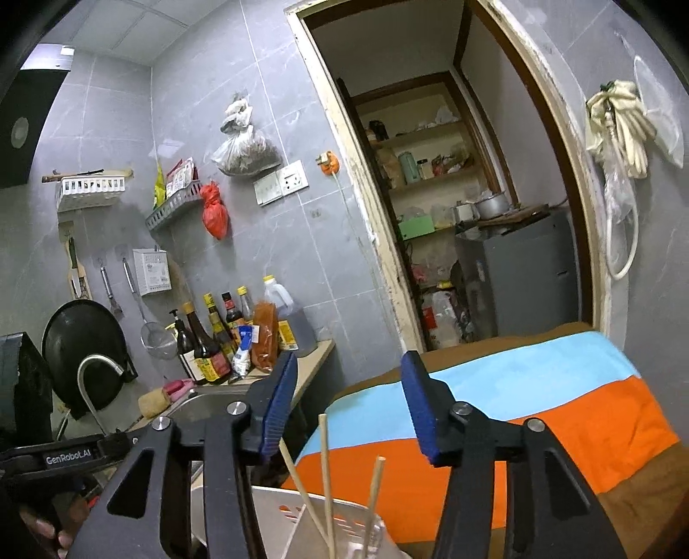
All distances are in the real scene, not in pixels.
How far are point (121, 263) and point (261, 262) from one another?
513 mm

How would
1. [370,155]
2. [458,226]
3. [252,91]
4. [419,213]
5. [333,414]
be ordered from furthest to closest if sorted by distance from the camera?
[419,213] → [458,226] → [370,155] → [252,91] → [333,414]

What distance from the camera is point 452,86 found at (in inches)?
56.89

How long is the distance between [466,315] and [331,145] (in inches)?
55.94

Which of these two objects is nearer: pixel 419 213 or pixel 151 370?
pixel 151 370

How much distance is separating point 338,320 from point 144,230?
2.622ft

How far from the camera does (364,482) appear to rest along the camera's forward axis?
0.861 feet

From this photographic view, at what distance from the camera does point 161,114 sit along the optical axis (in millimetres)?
762

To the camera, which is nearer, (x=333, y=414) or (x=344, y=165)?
(x=333, y=414)

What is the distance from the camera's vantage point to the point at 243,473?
5.6 centimetres

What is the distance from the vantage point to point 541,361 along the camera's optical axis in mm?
335

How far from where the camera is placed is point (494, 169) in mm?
1551

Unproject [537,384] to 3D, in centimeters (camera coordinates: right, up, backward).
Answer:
(28.2, -14.0, -29.8)

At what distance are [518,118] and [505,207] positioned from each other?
0.530 metres

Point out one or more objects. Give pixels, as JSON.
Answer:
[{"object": "striped cloth", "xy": [560, 413]}, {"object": "bamboo chopsticks", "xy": [325, 468]}]

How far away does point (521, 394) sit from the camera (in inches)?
11.74

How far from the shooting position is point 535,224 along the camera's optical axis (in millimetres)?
903

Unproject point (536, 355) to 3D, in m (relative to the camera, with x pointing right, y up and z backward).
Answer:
(0.320, -0.110, -0.351)
